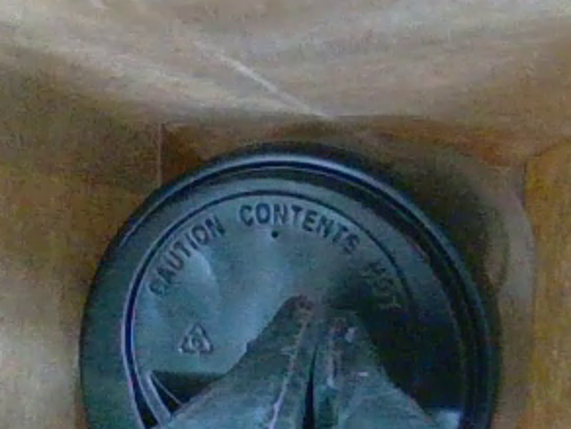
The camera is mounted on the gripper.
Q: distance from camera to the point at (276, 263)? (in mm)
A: 159
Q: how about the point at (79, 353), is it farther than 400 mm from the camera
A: No.
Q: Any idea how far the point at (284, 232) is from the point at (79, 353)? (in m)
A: 0.051
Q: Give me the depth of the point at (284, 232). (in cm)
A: 15.8
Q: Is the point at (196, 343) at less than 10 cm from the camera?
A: No.
